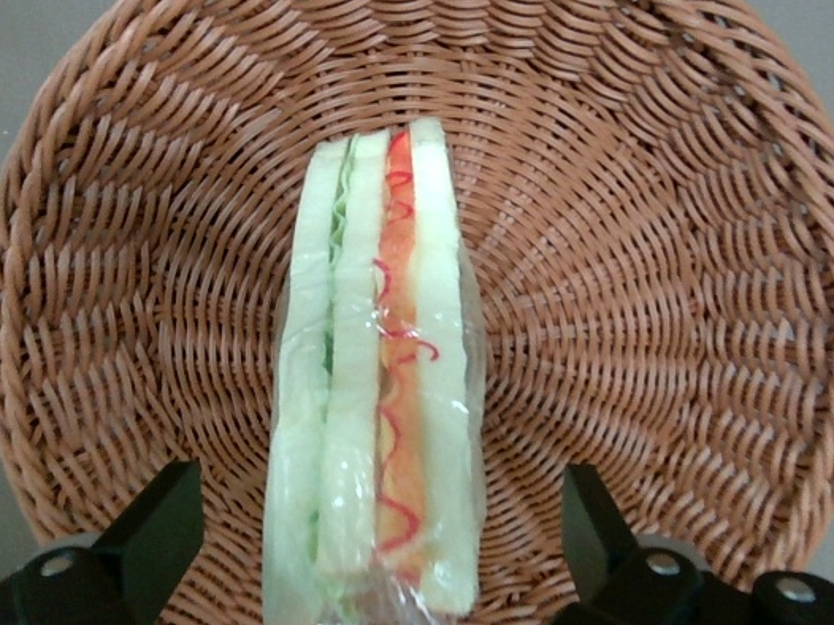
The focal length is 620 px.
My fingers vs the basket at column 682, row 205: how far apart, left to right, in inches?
4.2 in right

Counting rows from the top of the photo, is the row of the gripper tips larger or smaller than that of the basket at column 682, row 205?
larger

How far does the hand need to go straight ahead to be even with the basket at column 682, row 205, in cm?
about 8.1 cm

